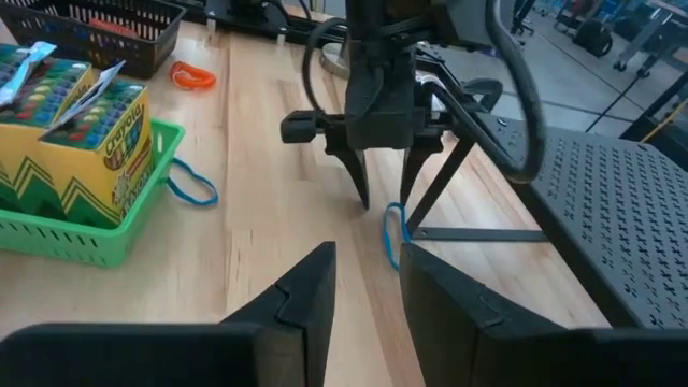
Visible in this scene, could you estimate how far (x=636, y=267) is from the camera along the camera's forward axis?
0.183 meters

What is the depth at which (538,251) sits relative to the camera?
392 mm

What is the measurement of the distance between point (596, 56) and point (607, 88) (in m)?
0.762

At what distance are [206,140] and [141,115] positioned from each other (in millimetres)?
125

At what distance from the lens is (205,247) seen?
270 millimetres

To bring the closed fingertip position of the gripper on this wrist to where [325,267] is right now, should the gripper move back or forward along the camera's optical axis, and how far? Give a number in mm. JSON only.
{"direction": "back", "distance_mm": 25}

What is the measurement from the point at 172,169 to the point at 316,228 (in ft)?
0.463

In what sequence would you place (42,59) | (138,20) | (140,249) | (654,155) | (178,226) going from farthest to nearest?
(138,20) > (654,155) > (178,226) > (140,249) > (42,59)

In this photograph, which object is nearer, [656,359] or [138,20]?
[656,359]

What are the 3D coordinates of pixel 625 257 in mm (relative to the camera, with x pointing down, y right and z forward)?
(34, 154, 187)

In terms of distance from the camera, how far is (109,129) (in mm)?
193

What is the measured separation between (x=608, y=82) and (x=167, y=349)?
5647mm

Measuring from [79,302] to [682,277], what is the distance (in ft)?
1.153

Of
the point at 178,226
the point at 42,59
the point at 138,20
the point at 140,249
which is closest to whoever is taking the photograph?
the point at 42,59

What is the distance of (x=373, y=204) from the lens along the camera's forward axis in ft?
1.195

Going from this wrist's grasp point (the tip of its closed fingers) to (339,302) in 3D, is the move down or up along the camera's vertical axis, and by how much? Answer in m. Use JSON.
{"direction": "down", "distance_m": 0.065}

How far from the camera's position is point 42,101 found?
0.623ft

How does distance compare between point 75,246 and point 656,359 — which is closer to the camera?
point 656,359

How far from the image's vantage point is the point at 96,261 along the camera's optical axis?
229mm

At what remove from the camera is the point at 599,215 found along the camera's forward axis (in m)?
0.210

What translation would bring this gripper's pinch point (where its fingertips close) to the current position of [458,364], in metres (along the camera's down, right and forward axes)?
(0.013, 0.012, -0.044)

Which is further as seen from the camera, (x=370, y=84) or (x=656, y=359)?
(x=370, y=84)

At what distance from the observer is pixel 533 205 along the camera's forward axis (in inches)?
8.30

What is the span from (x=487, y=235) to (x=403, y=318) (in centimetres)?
16.3

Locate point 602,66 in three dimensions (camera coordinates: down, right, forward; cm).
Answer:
(-169.3, 342.3, 451.1)

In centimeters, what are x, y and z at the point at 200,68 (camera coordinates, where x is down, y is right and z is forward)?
(-16.3, -18.1, 44.5)

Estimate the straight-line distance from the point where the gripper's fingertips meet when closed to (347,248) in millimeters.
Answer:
205
